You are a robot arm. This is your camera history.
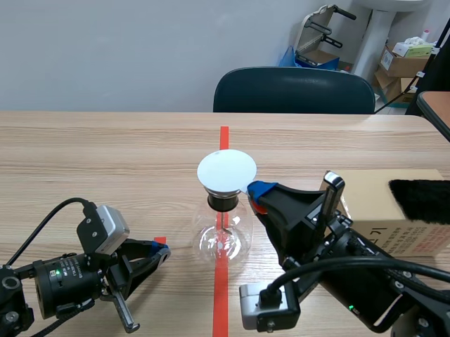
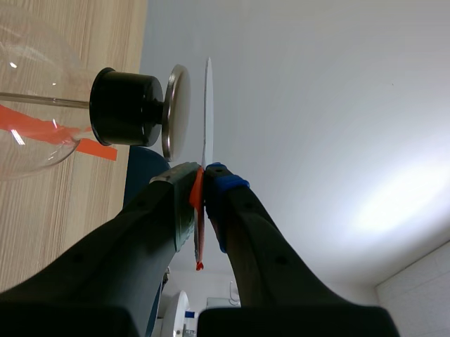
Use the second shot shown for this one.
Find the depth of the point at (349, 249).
In camera coordinates, the point at (349, 249) has a depth of 7 feet.
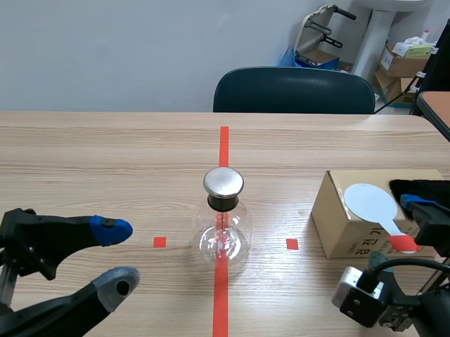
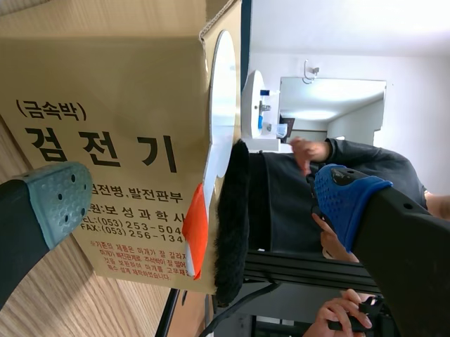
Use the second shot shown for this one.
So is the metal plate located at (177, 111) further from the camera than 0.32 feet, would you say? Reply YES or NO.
YES
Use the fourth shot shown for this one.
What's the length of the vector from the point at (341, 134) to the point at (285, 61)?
The point at (341, 134) and the point at (285, 61) are 4 feet apart.
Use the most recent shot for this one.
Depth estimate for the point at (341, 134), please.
By my estimate, the point at (341, 134) is 10 feet from the camera.
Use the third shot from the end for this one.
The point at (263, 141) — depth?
Looking through the camera, the point at (263, 141) is about 4 feet away.
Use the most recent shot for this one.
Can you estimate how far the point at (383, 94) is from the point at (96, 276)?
Going straight from the point at (96, 276) to the point at (383, 94) covers 9 feet.
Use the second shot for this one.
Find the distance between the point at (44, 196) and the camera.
The distance between the lens and the point at (44, 196) is 1 foot.
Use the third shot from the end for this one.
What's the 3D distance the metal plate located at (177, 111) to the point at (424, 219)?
The direct distance between the metal plate located at (177, 111) and the point at (424, 219) works out to 7 feet.
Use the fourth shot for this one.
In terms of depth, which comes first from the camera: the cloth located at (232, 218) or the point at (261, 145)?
Looking at the cloth located at (232, 218) and the point at (261, 145), what sits nearer the lens is the cloth located at (232, 218).
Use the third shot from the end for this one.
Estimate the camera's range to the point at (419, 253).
In camera coordinates, the point at (419, 253) has a depth of 7 feet.
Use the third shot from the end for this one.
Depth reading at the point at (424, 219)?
By my estimate, the point at (424, 219) is 6 feet from the camera.
